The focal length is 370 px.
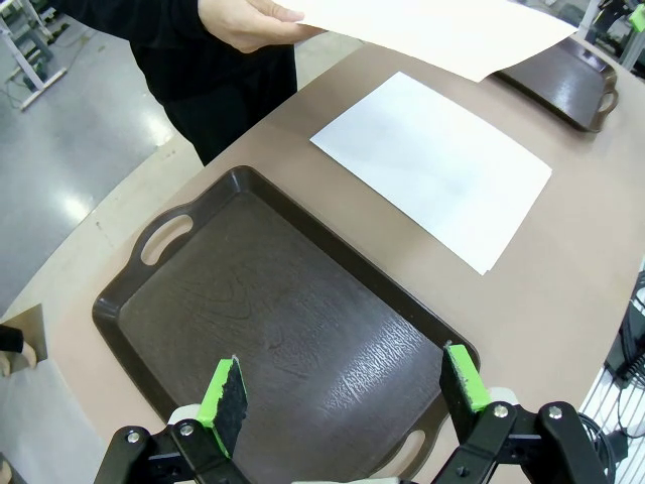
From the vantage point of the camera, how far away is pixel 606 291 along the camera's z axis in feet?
1.28

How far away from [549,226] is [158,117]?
185.3cm

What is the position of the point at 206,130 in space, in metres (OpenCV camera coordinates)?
(-0.242, -0.240, 0.710)

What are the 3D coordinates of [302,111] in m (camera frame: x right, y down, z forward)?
(-0.029, -0.205, 0.532)

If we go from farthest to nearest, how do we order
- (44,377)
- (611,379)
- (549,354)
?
1. (44,377)
2. (611,379)
3. (549,354)

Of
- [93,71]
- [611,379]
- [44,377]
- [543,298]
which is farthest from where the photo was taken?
[93,71]

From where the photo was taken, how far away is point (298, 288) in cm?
41.7

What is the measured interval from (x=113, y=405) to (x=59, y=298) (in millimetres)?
1337

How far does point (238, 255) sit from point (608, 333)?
0.50 meters

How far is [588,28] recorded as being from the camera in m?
1.34

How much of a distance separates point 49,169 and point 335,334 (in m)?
2.09

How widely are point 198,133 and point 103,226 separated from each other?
3.518 ft

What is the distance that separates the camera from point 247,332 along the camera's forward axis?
1.309 feet

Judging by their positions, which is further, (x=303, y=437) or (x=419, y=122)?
(x=419, y=122)

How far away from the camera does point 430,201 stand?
1.502 ft

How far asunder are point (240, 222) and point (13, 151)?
245.6 centimetres

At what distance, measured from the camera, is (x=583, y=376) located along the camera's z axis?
1.153 ft

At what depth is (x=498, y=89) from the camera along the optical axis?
0.54 metres

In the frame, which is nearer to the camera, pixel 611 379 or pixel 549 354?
pixel 549 354

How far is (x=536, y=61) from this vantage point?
568mm

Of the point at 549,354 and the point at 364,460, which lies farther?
the point at 549,354

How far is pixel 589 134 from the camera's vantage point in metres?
0.50

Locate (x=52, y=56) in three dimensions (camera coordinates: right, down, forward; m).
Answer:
(-2.288, -1.605, 2.186)
